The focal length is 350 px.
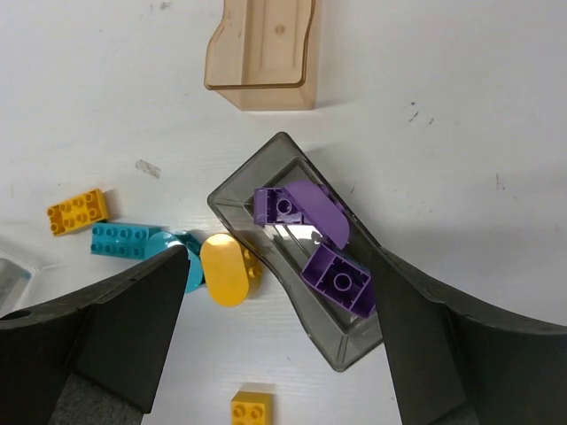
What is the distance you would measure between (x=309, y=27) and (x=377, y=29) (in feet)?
0.26

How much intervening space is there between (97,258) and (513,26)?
0.44 metres

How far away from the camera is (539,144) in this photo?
27.2cm

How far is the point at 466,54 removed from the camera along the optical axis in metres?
0.29

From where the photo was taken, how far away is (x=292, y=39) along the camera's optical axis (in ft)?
1.05

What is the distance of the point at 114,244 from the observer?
33.3 cm

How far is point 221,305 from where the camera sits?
327mm

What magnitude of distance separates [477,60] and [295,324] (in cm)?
27.3

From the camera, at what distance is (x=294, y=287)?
283 millimetres

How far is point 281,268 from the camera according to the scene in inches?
11.38

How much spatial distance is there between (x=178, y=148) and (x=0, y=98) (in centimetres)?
23.8

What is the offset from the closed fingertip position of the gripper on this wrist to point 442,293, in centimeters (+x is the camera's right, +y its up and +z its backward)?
(4.6, -0.3, 5.7)

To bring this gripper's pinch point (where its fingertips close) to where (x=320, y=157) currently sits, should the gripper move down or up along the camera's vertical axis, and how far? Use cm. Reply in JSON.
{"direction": "up", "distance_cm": 6.6}

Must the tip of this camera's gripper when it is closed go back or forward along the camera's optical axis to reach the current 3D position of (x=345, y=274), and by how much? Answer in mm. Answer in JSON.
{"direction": "forward", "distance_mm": 111}

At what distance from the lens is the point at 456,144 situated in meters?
0.29

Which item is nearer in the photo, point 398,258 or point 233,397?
point 398,258

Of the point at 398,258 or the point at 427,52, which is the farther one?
the point at 427,52

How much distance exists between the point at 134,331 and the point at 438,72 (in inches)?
11.71

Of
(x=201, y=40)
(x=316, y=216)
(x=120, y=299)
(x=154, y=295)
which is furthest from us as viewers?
(x=201, y=40)

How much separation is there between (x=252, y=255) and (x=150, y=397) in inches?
7.42

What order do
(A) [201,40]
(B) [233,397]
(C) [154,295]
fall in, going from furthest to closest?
(A) [201,40] > (B) [233,397] > (C) [154,295]

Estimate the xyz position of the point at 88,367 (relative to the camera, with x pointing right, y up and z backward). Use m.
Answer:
(-0.046, -0.036, -0.078)

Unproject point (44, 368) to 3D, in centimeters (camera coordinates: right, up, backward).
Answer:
(-4.6, -3.0, -6.5)

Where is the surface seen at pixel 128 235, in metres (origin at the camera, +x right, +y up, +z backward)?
(-0.154, -0.024, -0.327)

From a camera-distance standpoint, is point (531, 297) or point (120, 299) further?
point (531, 297)

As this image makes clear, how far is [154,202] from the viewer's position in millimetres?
346

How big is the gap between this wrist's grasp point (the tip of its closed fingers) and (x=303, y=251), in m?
0.16
